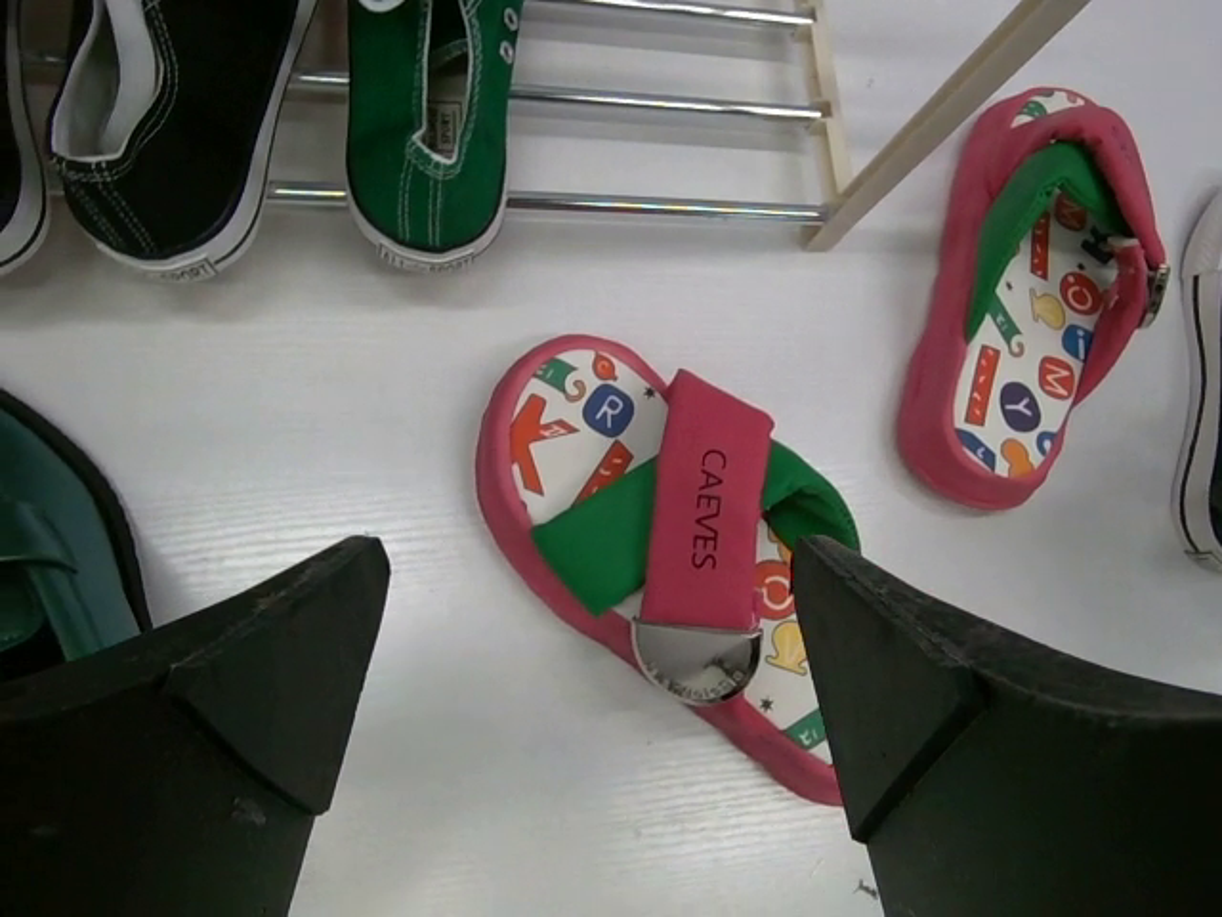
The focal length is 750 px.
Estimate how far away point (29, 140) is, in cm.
28.5
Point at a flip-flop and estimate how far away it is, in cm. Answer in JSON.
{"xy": [642, 501], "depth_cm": 30.2}
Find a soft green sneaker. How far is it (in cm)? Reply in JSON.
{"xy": [430, 65], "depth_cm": 29.5}
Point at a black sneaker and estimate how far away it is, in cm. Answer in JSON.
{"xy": [172, 94], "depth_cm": 25.1}
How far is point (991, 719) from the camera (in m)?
0.072
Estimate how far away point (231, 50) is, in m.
0.277
